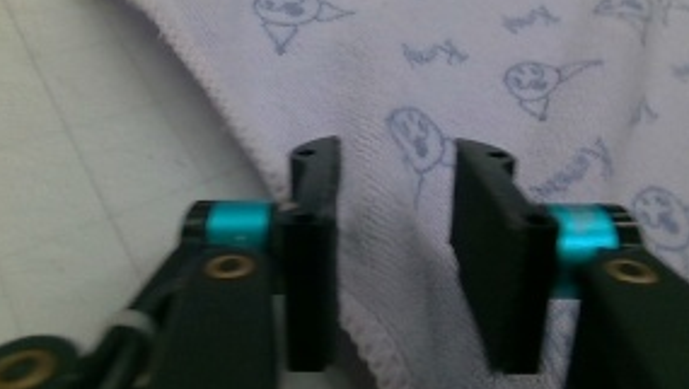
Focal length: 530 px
Estimate the camera's range to pixel (x=30, y=310). Answer: 9.0 centimeters.
quick check: pixel (x=6, y=322) or pixel (x=535, y=76) closer to cam? Answer: Pixel (x=6, y=322).
how far is pixel (x=535, y=76) from pixel (x=535, y=295) in real life Answer: 11.8 centimeters.
How far is it from pixel (x=412, y=15) over to pixel (x=6, y=322)? Answer: 14.1 centimeters.
Looking from the camera, how much further away is pixel (x=109, y=18) than pixel (x=535, y=295)? Answer: 5.7 centimeters.
distance camera pixel (x=412, y=15) Answer: 17.2 centimeters.
Depth of pixel (x=49, y=8) from the viewer? Answer: 12.9 centimeters.
